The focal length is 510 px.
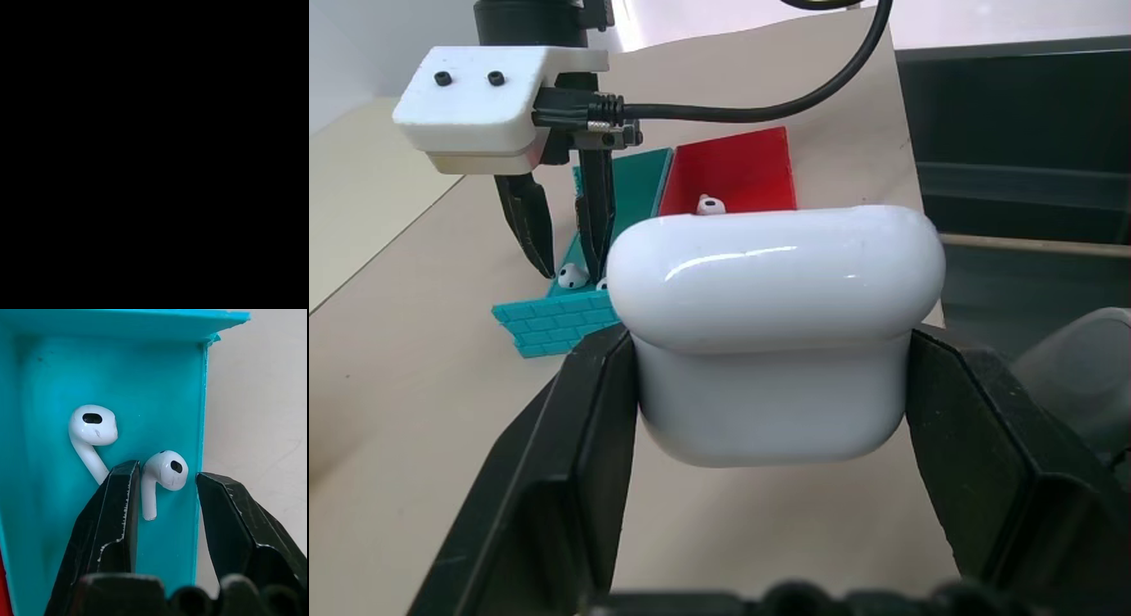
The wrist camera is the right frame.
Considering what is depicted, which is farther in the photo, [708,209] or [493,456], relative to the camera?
[708,209]

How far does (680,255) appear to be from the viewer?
0.236ft

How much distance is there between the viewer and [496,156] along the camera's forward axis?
0.559 ft

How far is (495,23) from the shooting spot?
0.201m

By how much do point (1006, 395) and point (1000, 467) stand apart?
1.0 centimetres

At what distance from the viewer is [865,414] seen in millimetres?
87

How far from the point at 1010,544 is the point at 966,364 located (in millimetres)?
25

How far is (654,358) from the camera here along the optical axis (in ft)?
0.281

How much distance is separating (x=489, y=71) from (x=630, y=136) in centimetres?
5.2

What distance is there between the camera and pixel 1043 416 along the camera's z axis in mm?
64

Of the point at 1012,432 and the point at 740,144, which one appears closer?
the point at 1012,432

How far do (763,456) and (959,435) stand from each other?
3.2 cm

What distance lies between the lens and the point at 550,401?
72 millimetres

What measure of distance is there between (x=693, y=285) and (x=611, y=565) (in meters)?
0.042

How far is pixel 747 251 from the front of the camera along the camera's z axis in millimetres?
71

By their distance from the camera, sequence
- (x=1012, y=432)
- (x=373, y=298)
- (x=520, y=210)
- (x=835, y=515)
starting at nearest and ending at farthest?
(x=1012, y=432)
(x=835, y=515)
(x=520, y=210)
(x=373, y=298)

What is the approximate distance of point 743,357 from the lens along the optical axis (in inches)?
3.31

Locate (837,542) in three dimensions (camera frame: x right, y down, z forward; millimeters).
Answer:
(32, 64, 139)

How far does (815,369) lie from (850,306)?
1.6 cm

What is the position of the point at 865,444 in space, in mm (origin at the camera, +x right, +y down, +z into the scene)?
(25, 23, 88)

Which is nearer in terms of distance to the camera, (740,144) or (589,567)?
(589,567)

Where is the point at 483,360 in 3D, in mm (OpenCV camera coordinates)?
(-117, 25, 251)

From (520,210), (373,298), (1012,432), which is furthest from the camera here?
(373,298)
